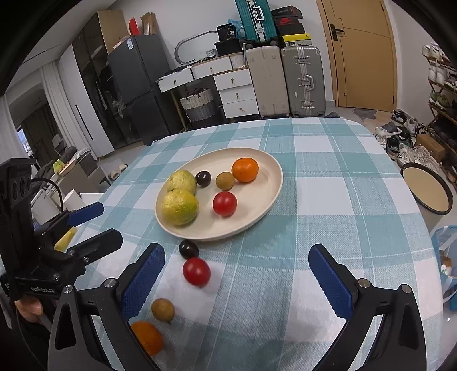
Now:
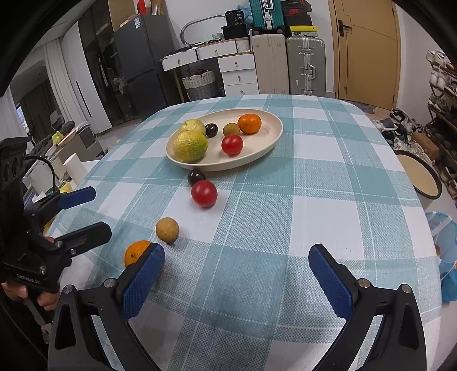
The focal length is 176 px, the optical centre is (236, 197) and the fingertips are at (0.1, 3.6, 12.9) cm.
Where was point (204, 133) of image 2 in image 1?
[194, 188]
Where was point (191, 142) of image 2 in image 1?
[179, 209]
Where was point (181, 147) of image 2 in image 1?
[169, 213]
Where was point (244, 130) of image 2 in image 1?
[239, 179]
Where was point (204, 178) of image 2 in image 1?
[196, 251]
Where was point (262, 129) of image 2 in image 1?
[259, 175]
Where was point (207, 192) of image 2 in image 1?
[199, 272]
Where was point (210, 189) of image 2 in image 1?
[201, 270]
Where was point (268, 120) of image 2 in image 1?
[266, 162]
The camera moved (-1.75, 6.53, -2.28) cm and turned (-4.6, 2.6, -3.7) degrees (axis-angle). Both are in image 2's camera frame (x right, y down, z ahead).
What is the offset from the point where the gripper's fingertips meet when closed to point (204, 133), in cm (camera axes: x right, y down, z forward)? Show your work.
Same point in image 1: (194, 188)
Lens distortion: too large to triangulate
Estimated depth ~ 27.4 cm
Right of the camera ~ -5.3 cm
Down from the camera ~ -10.7 cm
From the fingertips = (right, down, depth) - fingertips = (-5.3, -10.7, 27.4) - (0.1, 3.6, 12.9) = (-5.4, -14.3, 14.5) cm
Between the fingers? no
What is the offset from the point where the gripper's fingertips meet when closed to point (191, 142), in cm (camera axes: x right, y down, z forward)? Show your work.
Same point in image 1: (179, 209)
Lens distortion: small
With the camera's turn undone = (179, 209) rotated by (4.6, -2.6, 3.7) degrees = (170, 191)
Disparity in y = 191 - 142 = 49 px
Pixels from centre = 191 - 197 = -6 px
Depth = (focal length * move down - pixels from centre * move ahead) / disparity = (176 * 6.53 - (-6) * (-2.28)) / 49 = (1149.28 - 13.68) / 49 = 1135.6 / 49 = 23.2 cm
Right of the camera ~ -6.4 cm
Down from the camera ~ -7.7 cm
From the fingertips = (right, down, depth) - fingertips = (-6.4, -7.7, 23.2) - (0.1, 3.6, 12.9) = (-6.5, -11.3, 10.3) cm
Between the fingers? no
